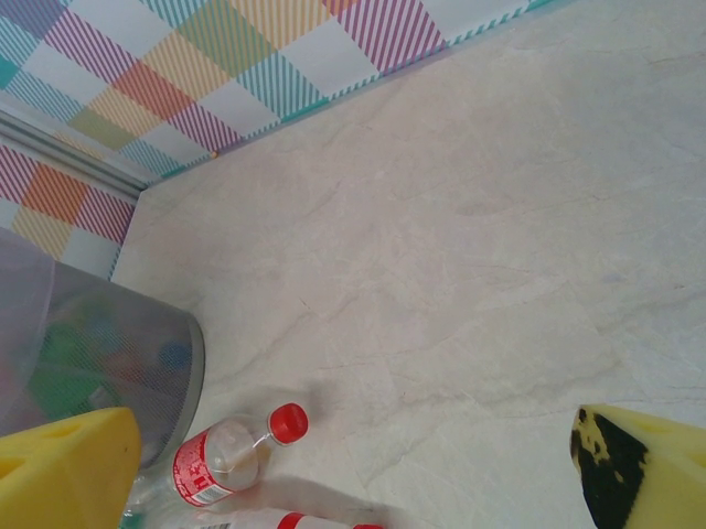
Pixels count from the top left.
Prompt: Using the camera's axis convention (x right, y down, z forward), give the vector in inches that goes from the gripper's fingertips to the label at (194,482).
Response: (-5.2, 5.9, 10.8)

Prompt: Give the vector from the gripper fingertips to the bottle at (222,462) in inches, in the camera frame with x right, y down, z forward.
Response: (-4.3, 5.2, 10.8)

